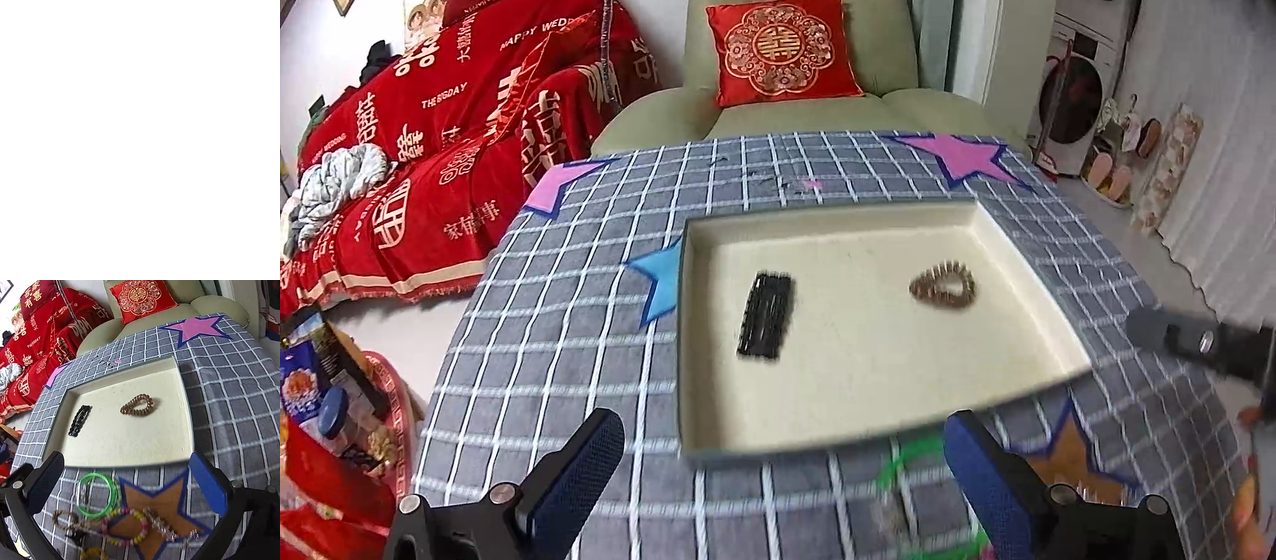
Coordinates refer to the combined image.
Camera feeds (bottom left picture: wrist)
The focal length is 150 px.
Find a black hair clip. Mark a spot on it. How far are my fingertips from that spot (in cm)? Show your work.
Where the fingertips would meet: pixel (127, 451), depth ≈ 12.9 cm
Black hair clip: pixel (79, 420), depth ≈ 32.2 cm
Ahead = object depth - fingertip depth = 32.2 - 12.9 = 19.3 cm
Right of the fingertips ≈ -10.5 cm
Down from the fingertips ≈ -1.3 cm
Straight-line distance = √(ahead² + right² + down²) = √(19.3² + (-10.5)² + (-1.3)²) = 22.0 cm
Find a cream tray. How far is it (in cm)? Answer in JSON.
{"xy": [183, 414], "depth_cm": 23.2}
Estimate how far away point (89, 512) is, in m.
0.199
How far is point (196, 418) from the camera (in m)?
0.218
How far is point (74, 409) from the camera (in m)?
0.371
